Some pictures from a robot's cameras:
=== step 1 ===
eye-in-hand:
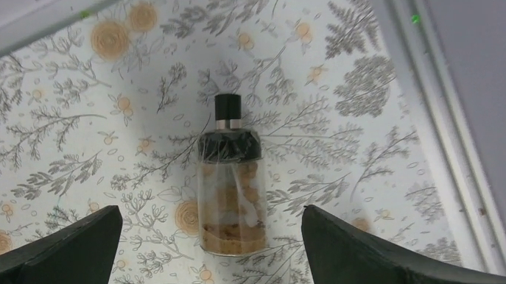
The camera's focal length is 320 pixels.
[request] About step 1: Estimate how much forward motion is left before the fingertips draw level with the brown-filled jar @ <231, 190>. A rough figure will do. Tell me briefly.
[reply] Roughly 3 inches ahead of the tips.
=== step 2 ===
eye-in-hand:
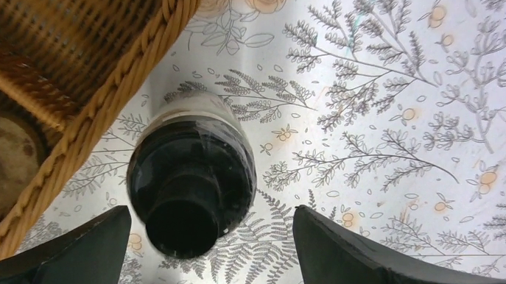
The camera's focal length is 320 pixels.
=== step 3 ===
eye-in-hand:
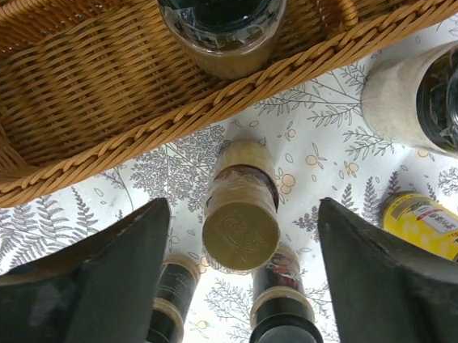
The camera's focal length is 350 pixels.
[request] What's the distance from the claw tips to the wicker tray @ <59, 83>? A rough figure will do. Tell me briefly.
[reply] 8 inches.
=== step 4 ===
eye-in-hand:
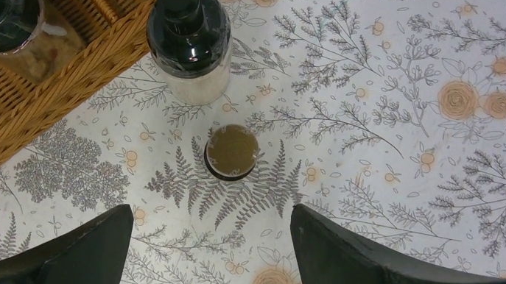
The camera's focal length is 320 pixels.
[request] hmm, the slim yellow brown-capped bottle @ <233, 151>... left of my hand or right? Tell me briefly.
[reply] Easy: right.
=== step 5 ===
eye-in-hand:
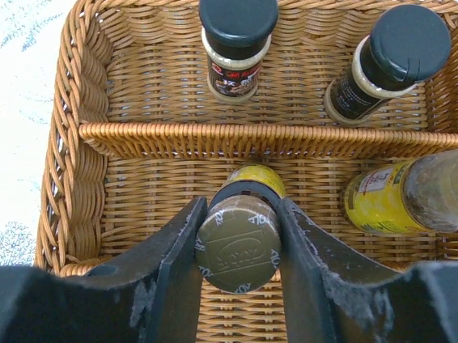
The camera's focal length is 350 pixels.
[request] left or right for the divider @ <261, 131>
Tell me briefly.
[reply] Right.
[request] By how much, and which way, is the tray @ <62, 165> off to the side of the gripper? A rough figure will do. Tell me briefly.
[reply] Something like 4 inches to the left.
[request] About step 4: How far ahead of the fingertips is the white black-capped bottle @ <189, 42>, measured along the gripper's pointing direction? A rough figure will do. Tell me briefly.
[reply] Estimated 4 inches.
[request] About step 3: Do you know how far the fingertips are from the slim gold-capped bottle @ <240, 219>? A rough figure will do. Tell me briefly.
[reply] approx 1 inch
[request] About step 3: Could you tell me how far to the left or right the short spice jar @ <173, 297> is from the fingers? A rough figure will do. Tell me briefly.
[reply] Estimate: 2 inches to the left.
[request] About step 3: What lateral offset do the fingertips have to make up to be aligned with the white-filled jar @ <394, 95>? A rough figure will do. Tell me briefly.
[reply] Best guess: 4 inches to the right.
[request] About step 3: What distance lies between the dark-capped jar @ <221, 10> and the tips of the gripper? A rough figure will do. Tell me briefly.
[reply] Approximately 3 inches.
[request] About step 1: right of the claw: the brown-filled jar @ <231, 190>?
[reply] Yes.
